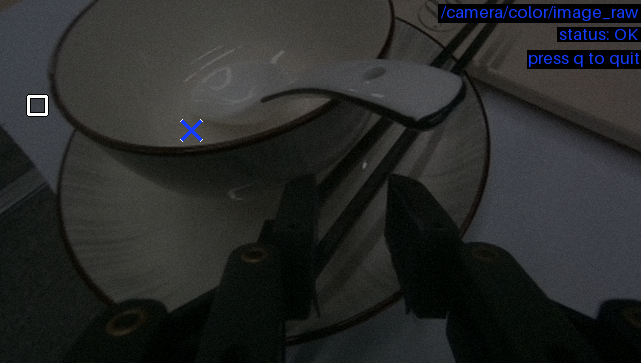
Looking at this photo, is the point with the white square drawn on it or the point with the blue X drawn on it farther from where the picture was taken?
The point with the white square drawn on it lies farther out.
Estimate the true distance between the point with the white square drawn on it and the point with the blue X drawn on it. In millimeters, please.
136 mm
